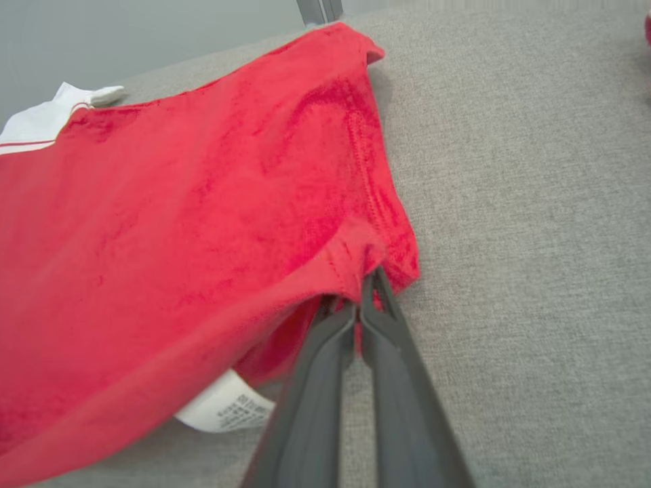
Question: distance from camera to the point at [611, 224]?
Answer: 15.1cm

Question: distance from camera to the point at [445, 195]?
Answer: 18.1cm

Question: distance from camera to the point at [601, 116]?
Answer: 18.1cm

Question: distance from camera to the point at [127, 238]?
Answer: 22.2cm

